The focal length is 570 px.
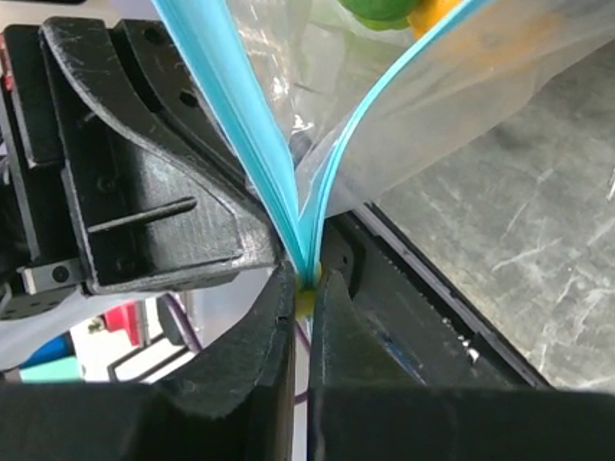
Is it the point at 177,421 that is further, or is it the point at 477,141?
the point at 477,141

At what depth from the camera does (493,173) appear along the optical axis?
0.949 feet

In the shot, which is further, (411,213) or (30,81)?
(411,213)

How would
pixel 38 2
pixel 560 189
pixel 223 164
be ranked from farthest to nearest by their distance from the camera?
pixel 560 189, pixel 38 2, pixel 223 164

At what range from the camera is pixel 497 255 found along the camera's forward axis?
301mm

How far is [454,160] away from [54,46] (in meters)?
0.208

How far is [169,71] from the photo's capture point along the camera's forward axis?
20.9 centimetres

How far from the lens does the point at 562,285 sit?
10.48 inches

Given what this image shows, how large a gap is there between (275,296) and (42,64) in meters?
0.141

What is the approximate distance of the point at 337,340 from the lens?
0.094 m

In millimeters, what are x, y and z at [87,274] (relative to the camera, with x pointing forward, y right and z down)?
(203, -78, 15)

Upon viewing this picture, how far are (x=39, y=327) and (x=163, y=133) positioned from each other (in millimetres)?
327

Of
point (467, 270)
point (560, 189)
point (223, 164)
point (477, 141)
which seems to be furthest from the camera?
point (467, 270)

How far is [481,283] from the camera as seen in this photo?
0.317m

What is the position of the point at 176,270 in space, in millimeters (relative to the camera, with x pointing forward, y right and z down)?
(191, -44, 13)

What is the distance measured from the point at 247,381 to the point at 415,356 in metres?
0.329

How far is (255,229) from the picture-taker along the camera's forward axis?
0.163 metres

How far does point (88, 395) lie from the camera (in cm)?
3.4

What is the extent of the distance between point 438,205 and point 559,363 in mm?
110

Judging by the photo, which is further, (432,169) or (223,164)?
(432,169)

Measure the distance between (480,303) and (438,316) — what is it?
0.042m

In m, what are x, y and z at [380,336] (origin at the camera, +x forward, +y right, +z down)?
(0.419, 0.055, 0.078)

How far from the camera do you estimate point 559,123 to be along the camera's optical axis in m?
0.246
